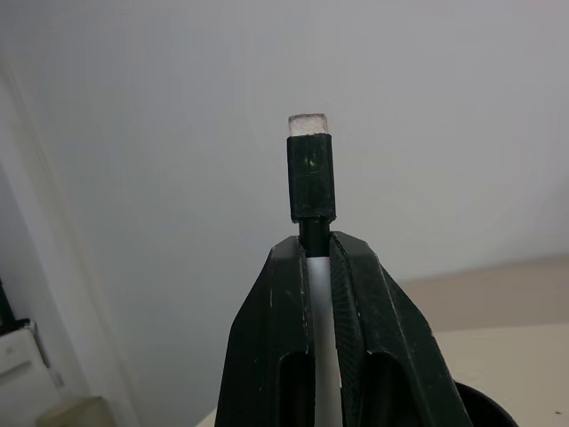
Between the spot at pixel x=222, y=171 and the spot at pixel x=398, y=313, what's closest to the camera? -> The spot at pixel x=398, y=313.
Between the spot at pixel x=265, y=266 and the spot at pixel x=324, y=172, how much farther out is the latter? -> 2.0 centimeters.
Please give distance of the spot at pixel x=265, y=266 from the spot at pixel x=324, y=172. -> 3.5 centimeters.
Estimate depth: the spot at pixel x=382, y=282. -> 7.1 centimeters.
